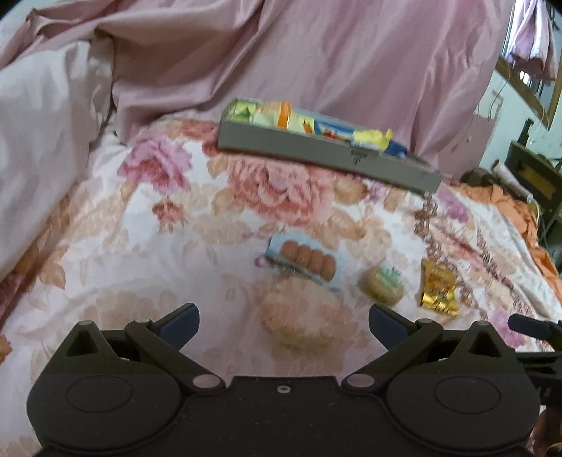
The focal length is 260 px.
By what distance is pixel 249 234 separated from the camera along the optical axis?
11.76 inches

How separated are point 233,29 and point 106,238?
380 mm

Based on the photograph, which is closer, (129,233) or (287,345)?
(287,345)

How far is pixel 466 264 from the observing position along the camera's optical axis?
0.372m

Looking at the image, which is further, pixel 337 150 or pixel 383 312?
pixel 337 150

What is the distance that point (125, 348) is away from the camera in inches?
3.05

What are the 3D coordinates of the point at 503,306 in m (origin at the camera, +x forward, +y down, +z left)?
(0.316, 0.105, -0.367)

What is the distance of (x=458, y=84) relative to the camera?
54.2cm

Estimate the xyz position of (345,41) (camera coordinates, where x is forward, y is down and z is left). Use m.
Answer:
(0.460, -0.460, -0.142)

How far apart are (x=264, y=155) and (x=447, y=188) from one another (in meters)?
0.396

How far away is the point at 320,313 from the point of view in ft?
0.715

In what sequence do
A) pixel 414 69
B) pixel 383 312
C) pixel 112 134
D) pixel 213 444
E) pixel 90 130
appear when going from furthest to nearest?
pixel 414 69 → pixel 112 134 → pixel 90 130 → pixel 383 312 → pixel 213 444

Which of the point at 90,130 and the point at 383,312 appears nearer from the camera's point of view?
the point at 383,312

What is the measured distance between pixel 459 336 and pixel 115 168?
1.305ft

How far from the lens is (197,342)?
0.597ft

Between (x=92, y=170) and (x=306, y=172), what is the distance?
0.302 metres

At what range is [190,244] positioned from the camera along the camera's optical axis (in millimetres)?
261

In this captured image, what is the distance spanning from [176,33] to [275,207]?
1.017 ft

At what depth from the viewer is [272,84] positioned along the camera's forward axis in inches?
20.38

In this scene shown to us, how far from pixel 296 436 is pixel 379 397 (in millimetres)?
23

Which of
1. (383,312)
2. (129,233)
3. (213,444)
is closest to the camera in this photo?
(213,444)

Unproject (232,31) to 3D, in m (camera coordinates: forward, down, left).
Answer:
(0.330, -0.354, 0.086)

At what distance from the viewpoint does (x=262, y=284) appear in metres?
0.250
